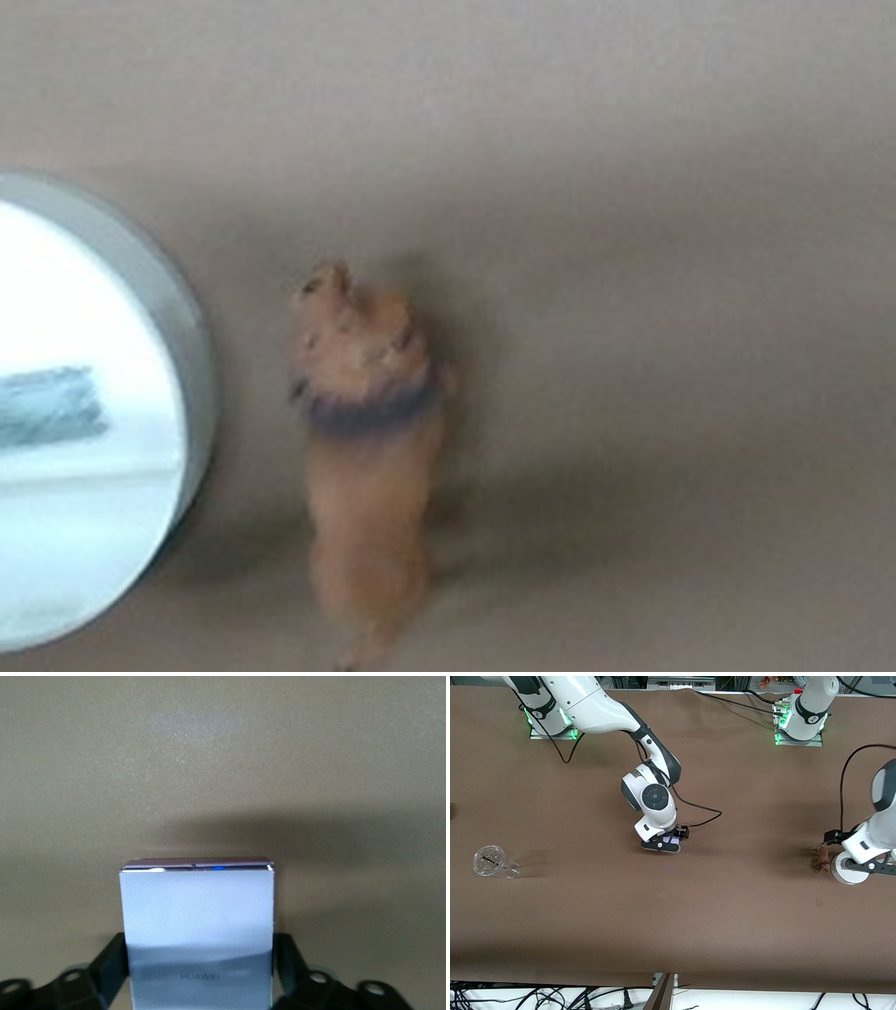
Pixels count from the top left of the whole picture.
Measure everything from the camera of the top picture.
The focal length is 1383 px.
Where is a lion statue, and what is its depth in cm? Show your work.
Pixel: (367, 470)
Opposite edges: (307, 478), (436, 478)
Apparent size = 436 - 307 = 129 px
Real size ≈ 3.0 cm
Depth = focal length · real size / apparent size = 1383 · 3.0 / 129 = 32.2 cm
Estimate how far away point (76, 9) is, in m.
0.336
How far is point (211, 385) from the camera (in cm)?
35.9
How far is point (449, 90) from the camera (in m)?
0.337
